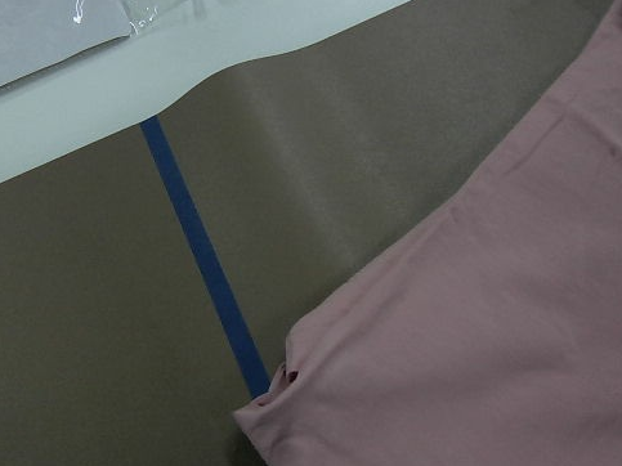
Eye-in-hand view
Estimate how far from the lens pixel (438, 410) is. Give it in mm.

251mm or so.

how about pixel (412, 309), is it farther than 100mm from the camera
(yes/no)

yes

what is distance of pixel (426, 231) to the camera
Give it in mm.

Roughly 279mm.

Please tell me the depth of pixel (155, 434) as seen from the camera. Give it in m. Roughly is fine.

Roughly 0.26m from the viewpoint.

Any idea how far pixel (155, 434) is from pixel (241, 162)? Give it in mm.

Roughly 133mm in a straight line.

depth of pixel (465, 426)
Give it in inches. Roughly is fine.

That's 10in.

